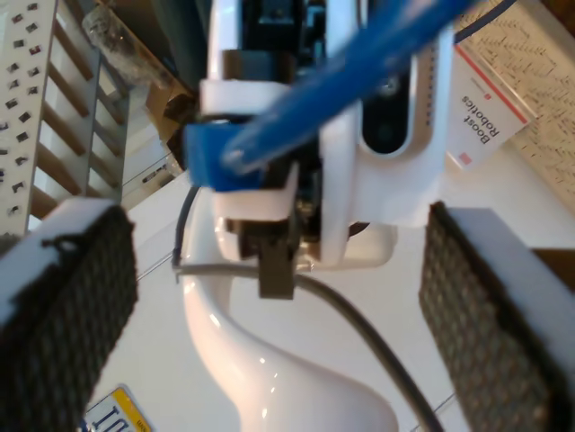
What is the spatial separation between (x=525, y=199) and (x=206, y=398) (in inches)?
37.38

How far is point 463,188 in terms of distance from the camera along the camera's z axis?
1.442m

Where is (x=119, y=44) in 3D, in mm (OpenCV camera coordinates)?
(-791, -766, 2493)

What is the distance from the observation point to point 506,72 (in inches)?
53.89

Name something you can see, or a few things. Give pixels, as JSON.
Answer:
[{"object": "cable", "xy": [359, 73]}, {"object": "plug", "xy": [211, 157]}]

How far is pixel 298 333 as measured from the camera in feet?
4.356

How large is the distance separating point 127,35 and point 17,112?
593 millimetres

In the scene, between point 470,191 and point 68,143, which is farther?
point 68,143

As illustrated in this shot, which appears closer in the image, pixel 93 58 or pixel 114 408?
pixel 114 408

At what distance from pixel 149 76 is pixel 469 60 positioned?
5.201 feet

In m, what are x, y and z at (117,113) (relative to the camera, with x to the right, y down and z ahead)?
(-0.996, -0.564, 3.101)

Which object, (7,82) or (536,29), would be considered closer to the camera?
(536,29)

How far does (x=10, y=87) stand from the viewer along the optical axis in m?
2.472

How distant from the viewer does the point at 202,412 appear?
49.64 inches

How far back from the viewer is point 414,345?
1308mm

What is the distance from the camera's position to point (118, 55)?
2.504 m

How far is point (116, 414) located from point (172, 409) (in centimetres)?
13.1

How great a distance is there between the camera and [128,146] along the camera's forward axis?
10.547ft
